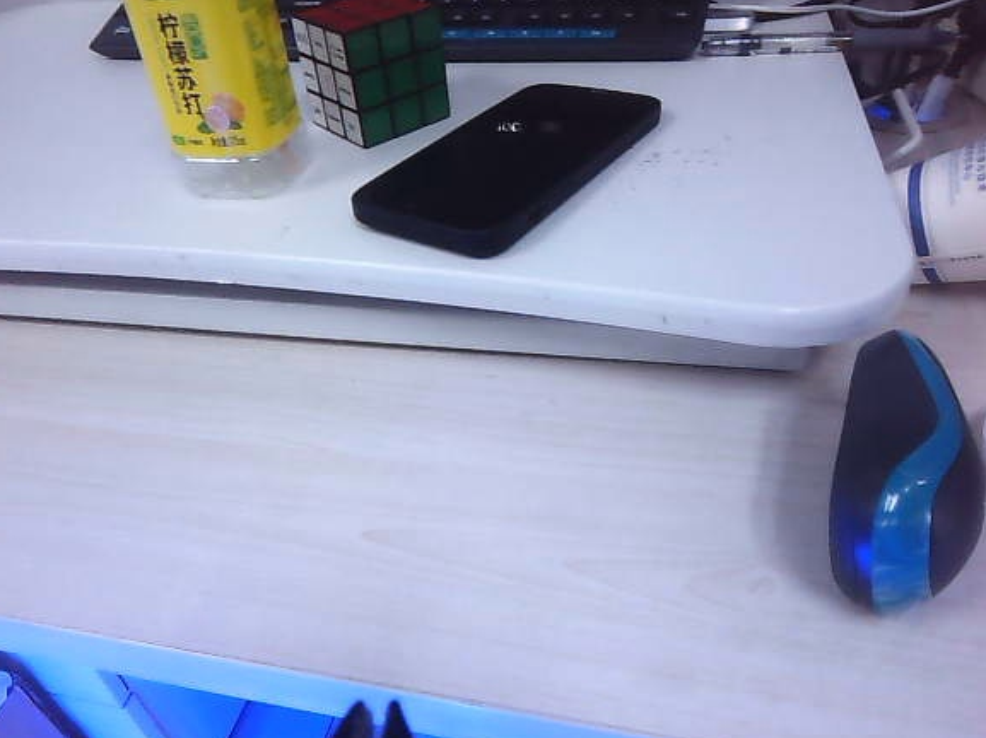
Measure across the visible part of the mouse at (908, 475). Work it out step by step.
True span ≈ 8.6 cm
Edges: (899, 609), (918, 339)
Span in pixels = √((918 - 899)² + (609 - 339)²) = 271 px
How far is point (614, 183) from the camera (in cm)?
35.6
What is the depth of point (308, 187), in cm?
39.0
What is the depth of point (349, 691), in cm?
24.6
